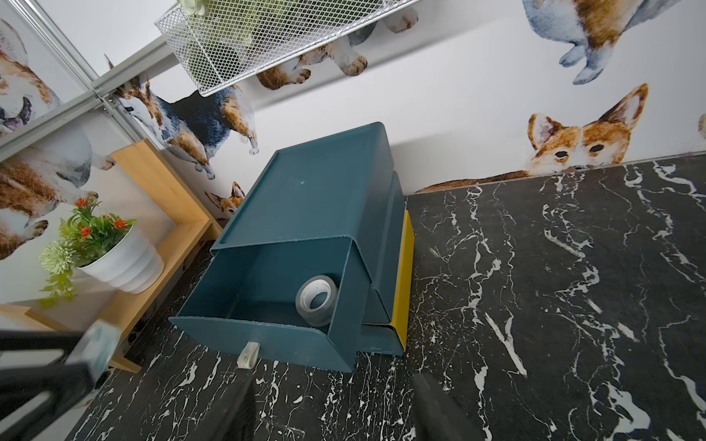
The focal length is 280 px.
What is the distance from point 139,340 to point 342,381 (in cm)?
52.8

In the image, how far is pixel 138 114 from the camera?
70.8 centimetres

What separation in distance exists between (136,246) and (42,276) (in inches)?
7.27

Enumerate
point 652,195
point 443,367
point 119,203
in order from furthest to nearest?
point 119,203 → point 652,195 → point 443,367

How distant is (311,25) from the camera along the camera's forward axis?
1.224ft

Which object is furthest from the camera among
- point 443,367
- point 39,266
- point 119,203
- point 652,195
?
point 119,203

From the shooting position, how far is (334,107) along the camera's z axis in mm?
573

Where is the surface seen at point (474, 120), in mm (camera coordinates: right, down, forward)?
(215, -167, 524)

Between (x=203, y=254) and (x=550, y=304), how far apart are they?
78.7 cm

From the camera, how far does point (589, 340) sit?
1.086 ft

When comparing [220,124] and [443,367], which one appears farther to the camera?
[220,124]

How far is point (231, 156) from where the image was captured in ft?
2.382

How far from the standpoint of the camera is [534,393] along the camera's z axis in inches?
12.35

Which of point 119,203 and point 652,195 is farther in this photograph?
point 119,203

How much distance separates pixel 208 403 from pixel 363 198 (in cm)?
41.9

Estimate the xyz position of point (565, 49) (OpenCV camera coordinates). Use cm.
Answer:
(30.8, -23.2, 43.8)

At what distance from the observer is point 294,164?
400mm

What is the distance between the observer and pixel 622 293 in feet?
1.162

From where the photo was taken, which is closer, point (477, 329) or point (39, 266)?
point (477, 329)

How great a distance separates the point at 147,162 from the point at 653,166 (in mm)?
977

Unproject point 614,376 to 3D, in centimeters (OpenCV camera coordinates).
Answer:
(26.9, 15.1, 30.3)

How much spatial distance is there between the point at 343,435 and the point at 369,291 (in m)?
0.188

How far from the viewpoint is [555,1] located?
1.338ft
